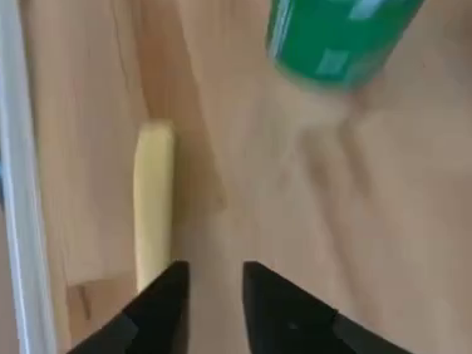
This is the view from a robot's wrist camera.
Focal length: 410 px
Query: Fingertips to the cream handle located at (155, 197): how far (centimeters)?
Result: 10.5
